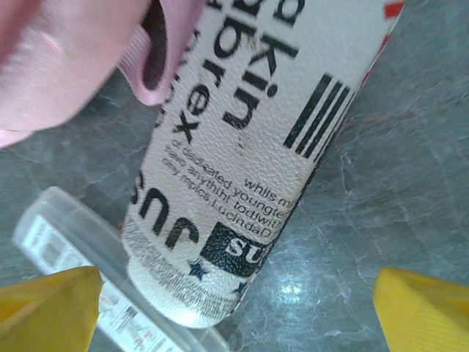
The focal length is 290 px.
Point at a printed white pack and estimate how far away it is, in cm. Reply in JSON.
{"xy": [274, 72], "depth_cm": 8.3}
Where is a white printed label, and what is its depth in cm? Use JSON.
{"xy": [122, 322], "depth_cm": 14.7}
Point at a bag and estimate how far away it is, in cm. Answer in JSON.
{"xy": [62, 47], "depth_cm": 9.3}
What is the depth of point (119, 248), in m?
0.15
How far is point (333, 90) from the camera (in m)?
0.08
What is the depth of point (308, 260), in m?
0.13
